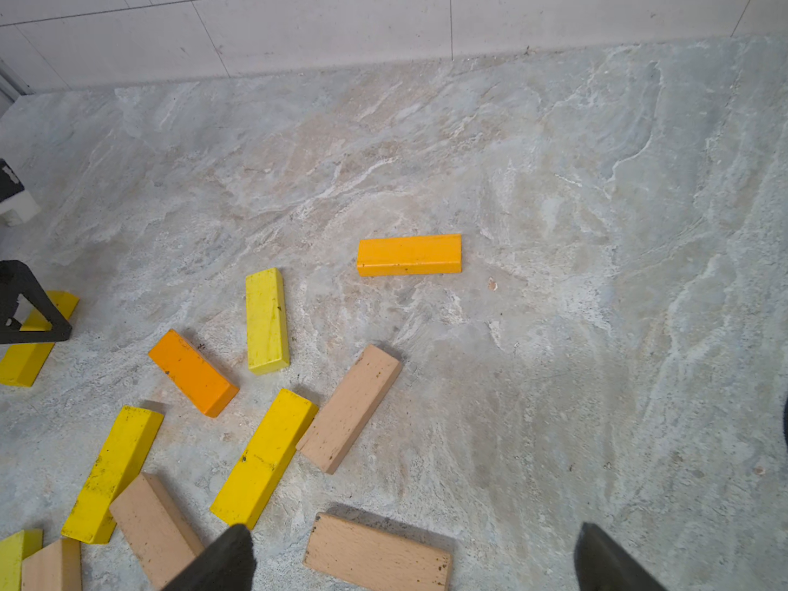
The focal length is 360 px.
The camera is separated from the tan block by 0.221 m.
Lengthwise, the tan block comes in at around 0.089 m.
